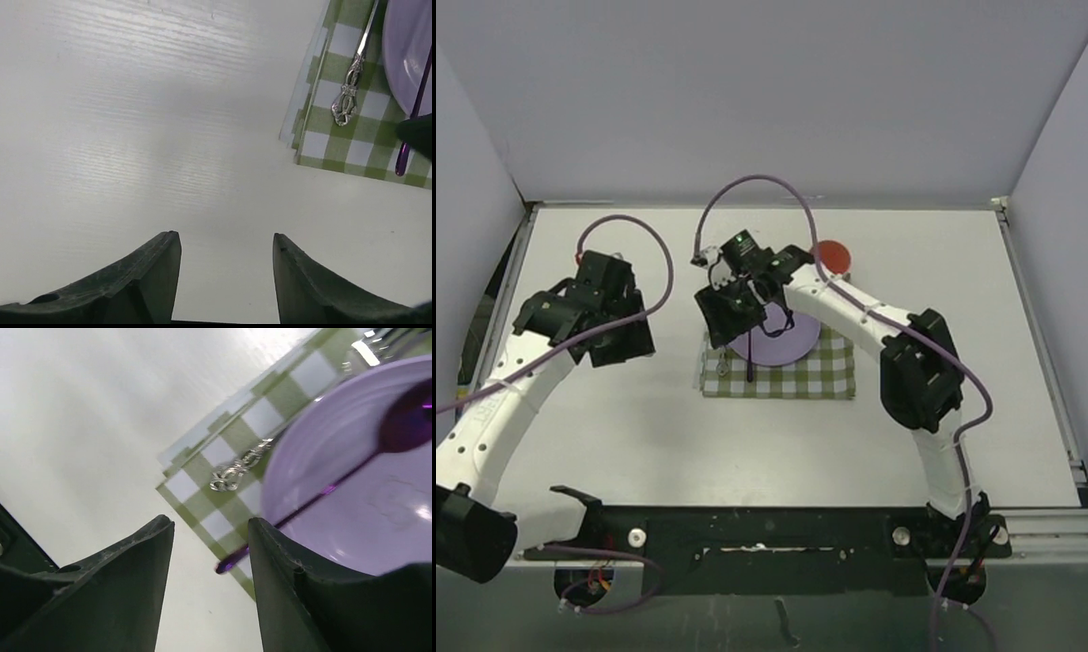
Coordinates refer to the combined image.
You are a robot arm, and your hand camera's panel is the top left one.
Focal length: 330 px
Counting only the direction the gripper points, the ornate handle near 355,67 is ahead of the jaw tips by 0.21 meters.
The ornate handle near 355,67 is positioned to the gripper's right.
